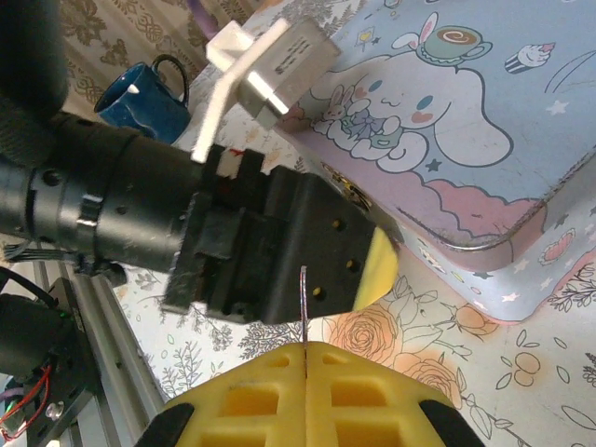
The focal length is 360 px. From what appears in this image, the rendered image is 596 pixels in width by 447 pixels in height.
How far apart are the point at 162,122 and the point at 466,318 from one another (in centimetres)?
42.1

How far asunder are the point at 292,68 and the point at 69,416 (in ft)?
1.018

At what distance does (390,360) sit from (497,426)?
0.167 ft

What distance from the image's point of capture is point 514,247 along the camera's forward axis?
10.8cm

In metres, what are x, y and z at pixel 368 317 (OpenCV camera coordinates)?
(0.037, 0.051, 0.197)

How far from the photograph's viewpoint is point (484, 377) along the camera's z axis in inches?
6.01

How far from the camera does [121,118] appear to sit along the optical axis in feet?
1.428

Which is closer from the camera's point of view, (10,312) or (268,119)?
(268,119)

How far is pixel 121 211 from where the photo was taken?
0.133 m

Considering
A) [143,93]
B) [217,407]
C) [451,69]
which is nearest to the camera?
[217,407]

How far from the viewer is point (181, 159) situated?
144mm

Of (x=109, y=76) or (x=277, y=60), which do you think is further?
(x=109, y=76)

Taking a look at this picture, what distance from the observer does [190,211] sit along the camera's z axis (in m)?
0.121

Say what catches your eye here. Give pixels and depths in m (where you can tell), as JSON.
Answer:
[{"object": "slender metal key", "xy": [304, 296]}, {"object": "tin", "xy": [448, 168], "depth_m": 0.128}]

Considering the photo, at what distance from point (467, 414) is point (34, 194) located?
0.612 ft

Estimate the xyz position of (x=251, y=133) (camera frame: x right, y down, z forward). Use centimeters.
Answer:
(-5.1, -9.3, 37.8)

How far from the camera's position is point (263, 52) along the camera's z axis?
148 mm

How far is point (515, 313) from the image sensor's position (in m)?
0.148
